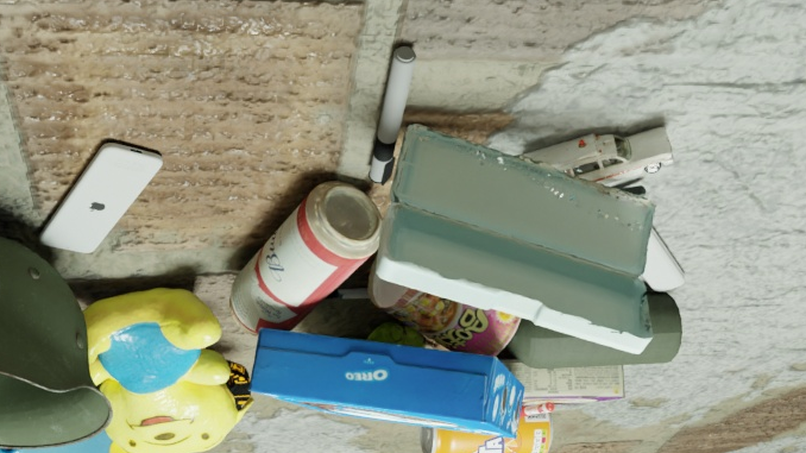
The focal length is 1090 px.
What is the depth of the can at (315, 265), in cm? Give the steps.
Opposite edges: (368, 195), (245, 327)
Physical size across the line of sight ≈ 14.6 cm
Size in pixels = √((368 − 245)² + (327 − 195)²) = 180 px
Depth = focal length × physical size ÷ size in pixels = 1090 × 14.6 ÷ 180 = 88.4 cm
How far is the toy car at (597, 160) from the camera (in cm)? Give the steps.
Opposite edges: (522, 156), (670, 140)
Physical size across the line of sight ≈ 11.1 cm
Size in pixels = √((670 − 522)² + (156 − 140)²) = 149 px
Depth = focal length × physical size ÷ size in pixels = 1090 × 11.1 ÷ 149 = 81.2 cm
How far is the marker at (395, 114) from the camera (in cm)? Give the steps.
Opposite edges: (406, 42), (377, 185)
Physical size across the line of sight ≈ 10.2 cm
Size in pixels = √((406 − 377)² + (185 − 42)²) = 146 px
Depth = focal length × physical size ÷ size in pixels = 1090 × 10.2 ÷ 146 = 76.2 cm
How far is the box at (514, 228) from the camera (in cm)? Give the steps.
Opposite edges: (385, 215), (647, 293)
Physical size across the line of sight ≈ 19.2 cm
Size in pixels = √((647 − 385)² + (293 − 215)²) = 273 px
Depth = focal length × physical size ÷ size in pixels = 1090 × 19.2 ÷ 273 = 76.7 cm
